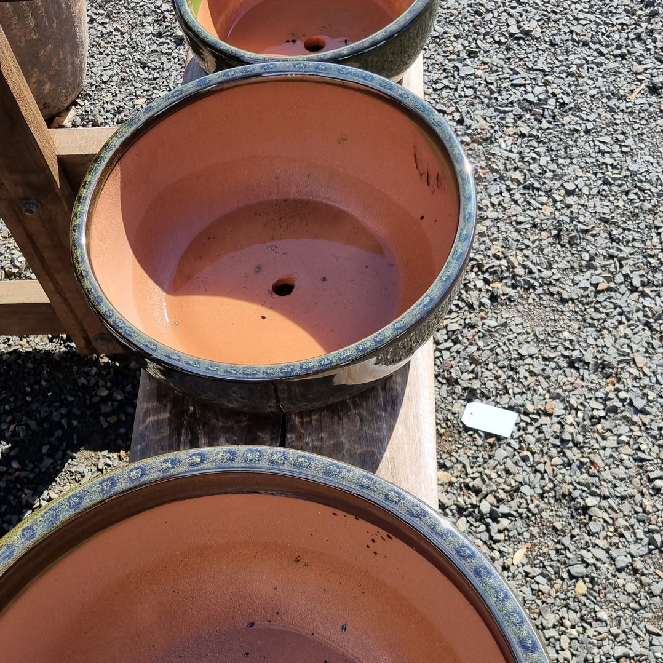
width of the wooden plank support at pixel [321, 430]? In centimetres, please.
It's about 29.6 centimeters across.
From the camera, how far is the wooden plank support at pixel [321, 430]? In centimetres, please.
That's 102.4 centimeters.
